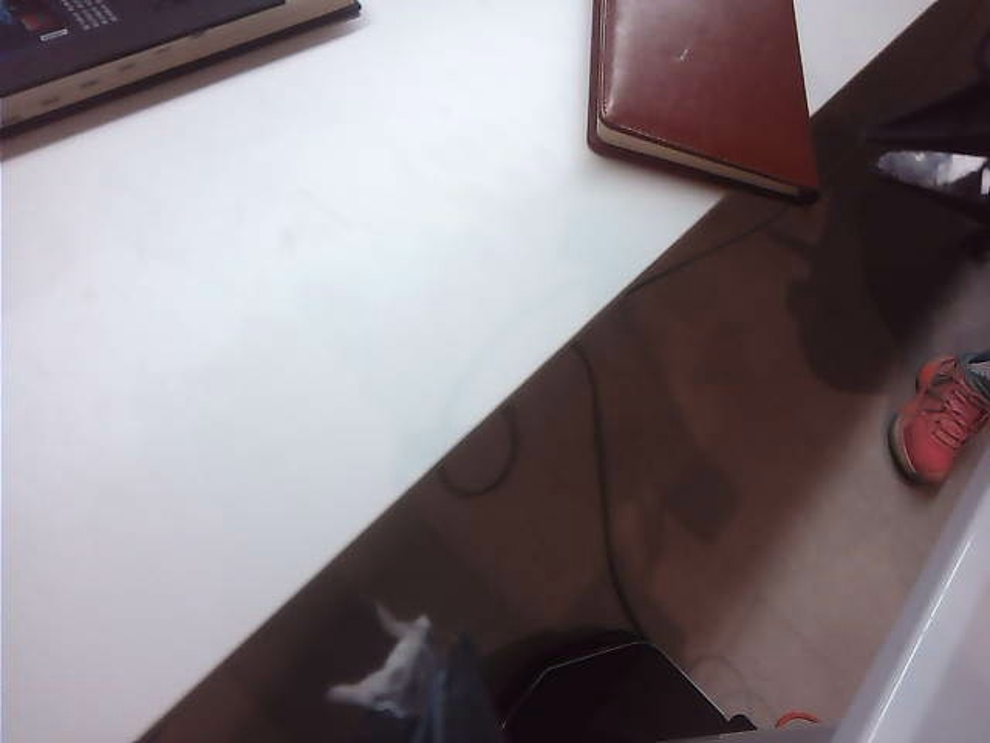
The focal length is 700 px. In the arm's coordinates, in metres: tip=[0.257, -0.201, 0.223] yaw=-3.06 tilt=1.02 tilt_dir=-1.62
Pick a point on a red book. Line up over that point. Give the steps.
Red book: pixel (704, 85)
Spot straight below the gripper: (362, 716)
Error right in the image ≈ 0.162 m
Error up in the image ≈ 0.352 m
Image right, in the arm's axes = (cos(yaw), sin(yaw)) = (cos(-3.06), sin(-3.06)) = (-0.997, -0.082)
Image up, in the arm's axes = (-sin(yaw), cos(yaw)) = (0.082, -0.997)
Move = error right × image right + error up × image up = 0.162 × (-0.997, -0.082) + 0.352 × (0.082, -0.997) = (-0.133, -0.364) m
New position = tip + move = (0.257, -0.201) + (-0.133, -0.364) = (0.124, -0.565) m
Length of the move = √((-0.133)² + (-0.364)²) = 0.388 m
Lined up already (within 0.02 m)? 0.388 ≥ 0.02, so no
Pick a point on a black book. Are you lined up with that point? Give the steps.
Black book: pixel (141, 37)
Spot straight below the gripper: (362, 716)
Error right in the image ≈ -0.138 m
Error up in the image ≈ 0.278 m
Image right, in the arm's axes = (cos(yaw), sin(yaw)) = (cos(-3.06), sin(-3.06)) = (-0.997, -0.082)
Image up, in the arm's axes = (-sin(yaw), cos(yaw)) = (0.082, -0.997)
Move = error right × image right + error up × image up = -0.138 × (-0.997, -0.082) + 0.278 × (0.082, -0.997) = (0.160, -0.266) m
New position = tip + move = (0.257, -0.201) + (0.160, -0.266) = (0.417, -0.467) m
Length of the move = √(0.160² + (-0.266)²) = 0.310 m
Lined up (within 0.02 m)? 0.310 ≥ 0.02, so no
